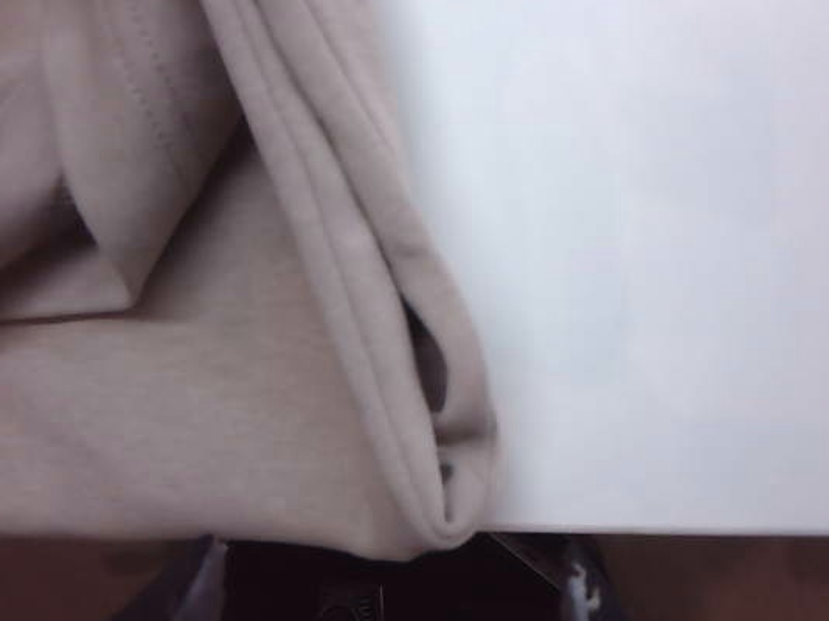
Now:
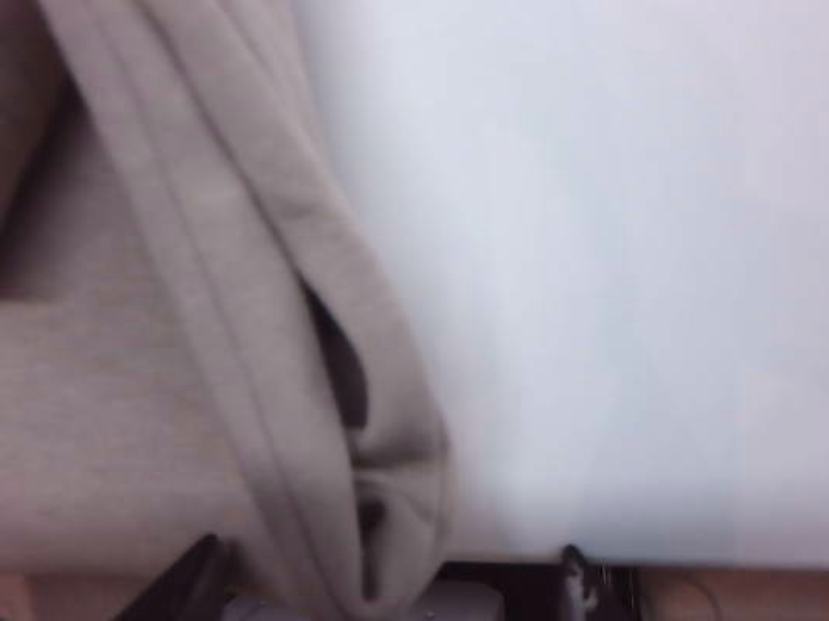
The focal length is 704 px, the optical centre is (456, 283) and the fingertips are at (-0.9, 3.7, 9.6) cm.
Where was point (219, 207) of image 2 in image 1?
[357, 248]
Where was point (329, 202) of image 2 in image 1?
[431, 247]
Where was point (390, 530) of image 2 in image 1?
[457, 483]
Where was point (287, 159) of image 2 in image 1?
[406, 218]
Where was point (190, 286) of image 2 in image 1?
[335, 299]
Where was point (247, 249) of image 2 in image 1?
[375, 277]
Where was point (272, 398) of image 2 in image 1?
[393, 375]
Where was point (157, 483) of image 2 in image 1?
[259, 465]
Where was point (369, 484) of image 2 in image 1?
[443, 452]
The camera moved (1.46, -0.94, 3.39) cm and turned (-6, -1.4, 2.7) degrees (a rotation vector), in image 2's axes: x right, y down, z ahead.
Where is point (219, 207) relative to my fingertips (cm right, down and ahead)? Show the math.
In image 1: (357, 248)
Lens distortion: small
Without the rotation = (357, 248) rotated by (6, 1.4, -2.7) degrees = (370, 178)
Parallax in x = 370 - 219 = 151 px
Pixels from centre = 370 - 456 = -86 px
Depth = (focal length × move right - pixels from centre × move ahead) / parallax = (704 × 1.46 - (-86) × 3.39) / 151 = (1027.84 - (-291.54)) / 151 = 1319.38 / 151 = 8.7 cm
Right of the camera = (x - centre x) × depth / focal length = (219 - 456) × 8.7 / 704 = -2.9 cm
Down from the camera = (y - centre y) × depth / focal length = (207 - 283) × 8.7 / 704 = -0.9 cm
From the fingertips = (right, down, depth) - fingertips = (-2.9, -0.9, 8.7) - (-0.9, 3.7, 9.6) = (-2.0, -4.6, -0.9) cm
Between the fingers? no
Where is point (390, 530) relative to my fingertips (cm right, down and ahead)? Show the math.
In image 1: (457, 483)
Lens distortion: small
Without the rotation = (457, 483) rotated by (6, 1.4, -2.7) degrees = (481, 405)
Parallax in y = 405 - 530 = -125 px
Pixels from centre = 405 - 283 = 122 px
Depth = (focal length × move down - pixels from centre × move ahead) / parallax = (704 × (-0.94) - 122 × 3.39) / (-125) = (-661.76 - 413.58) / (-125) = -1075.34 / (-125) = 8.6 cm
Right of the camera = (x - centre x) × depth / focal length = (390 - 456) × 8.6 / 704 = -0.8 cm
Down from the camera = (y - centre y) × depth / focal length = (530 - 283) × 8.6 / 704 = 3.0 cm
From the fingertips = (right, down, depth) - fingertips = (-0.8, 3.0, 8.6) - (-0.9, 3.7, 9.6) = (0.1, -0.7, -1.0) cm
Between the fingers? maybe
